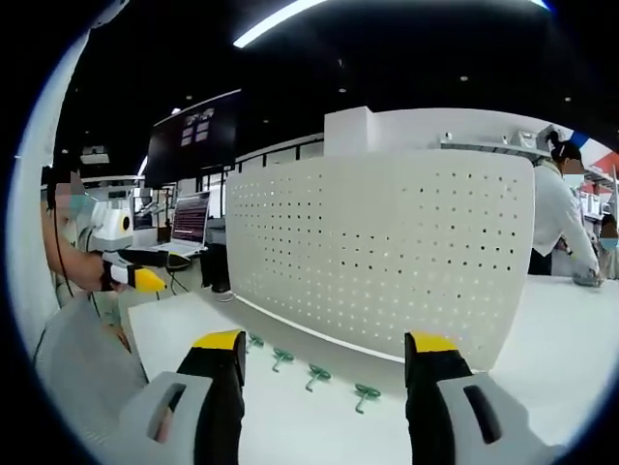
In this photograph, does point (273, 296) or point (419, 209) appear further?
point (273, 296)

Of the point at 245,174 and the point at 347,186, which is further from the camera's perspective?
the point at 245,174

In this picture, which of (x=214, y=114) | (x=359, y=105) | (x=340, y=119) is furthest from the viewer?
(x=340, y=119)

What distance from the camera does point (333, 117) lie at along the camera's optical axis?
280.6 cm

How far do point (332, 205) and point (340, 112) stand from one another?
301.5cm

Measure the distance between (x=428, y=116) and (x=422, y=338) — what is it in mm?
3060

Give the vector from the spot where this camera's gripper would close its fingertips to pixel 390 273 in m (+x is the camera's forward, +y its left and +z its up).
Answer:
(0.189, -0.100, -0.003)

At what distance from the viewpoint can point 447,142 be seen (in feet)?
5.618

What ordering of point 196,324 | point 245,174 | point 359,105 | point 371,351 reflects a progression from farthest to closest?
point 359,105
point 245,174
point 196,324
point 371,351

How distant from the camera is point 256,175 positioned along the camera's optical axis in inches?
18.35

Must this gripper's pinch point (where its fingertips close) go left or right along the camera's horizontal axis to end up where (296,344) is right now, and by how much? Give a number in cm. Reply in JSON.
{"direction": "left", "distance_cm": 6.4}

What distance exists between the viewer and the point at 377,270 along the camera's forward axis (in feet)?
1.077

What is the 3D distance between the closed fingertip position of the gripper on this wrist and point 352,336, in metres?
0.284

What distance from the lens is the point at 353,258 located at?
13.82 inches

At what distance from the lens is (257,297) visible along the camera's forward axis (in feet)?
1.707

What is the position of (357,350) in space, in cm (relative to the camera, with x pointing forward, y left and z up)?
(36.3, -7.1, -22.5)

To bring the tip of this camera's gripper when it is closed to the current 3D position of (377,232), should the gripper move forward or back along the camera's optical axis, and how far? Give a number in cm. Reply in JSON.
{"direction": "forward", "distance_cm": 19.4}

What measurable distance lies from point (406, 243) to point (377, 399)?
9.84 inches

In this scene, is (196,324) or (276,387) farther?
(196,324)

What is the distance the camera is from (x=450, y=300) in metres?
0.264

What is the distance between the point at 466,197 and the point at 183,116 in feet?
3.492

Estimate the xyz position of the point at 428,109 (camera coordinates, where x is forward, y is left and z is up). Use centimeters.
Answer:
(215.4, -149.1, 177.9)

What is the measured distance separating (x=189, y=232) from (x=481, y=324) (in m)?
1.034

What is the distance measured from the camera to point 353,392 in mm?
251

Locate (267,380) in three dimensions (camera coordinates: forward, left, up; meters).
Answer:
(0.272, 0.090, -0.236)

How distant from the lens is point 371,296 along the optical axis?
13.35 inches

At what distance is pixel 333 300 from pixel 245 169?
17.840 ft
